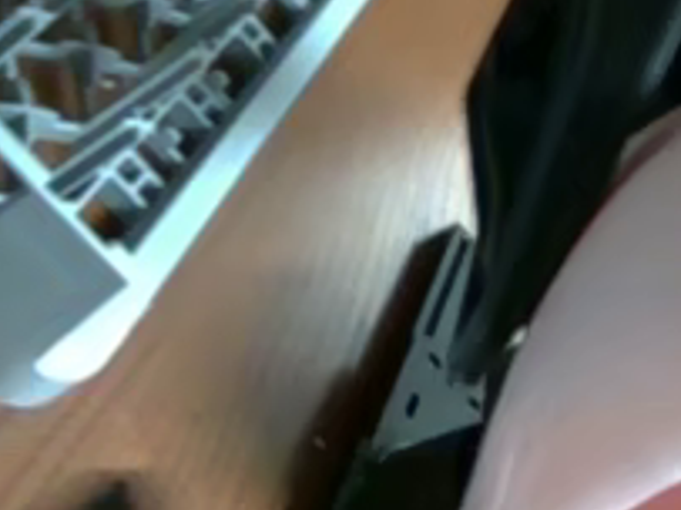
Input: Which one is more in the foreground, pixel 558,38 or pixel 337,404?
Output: Pixel 558,38
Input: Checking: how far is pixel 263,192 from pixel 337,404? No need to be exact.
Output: About 12 centimetres
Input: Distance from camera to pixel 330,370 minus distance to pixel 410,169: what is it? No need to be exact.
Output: About -12 centimetres
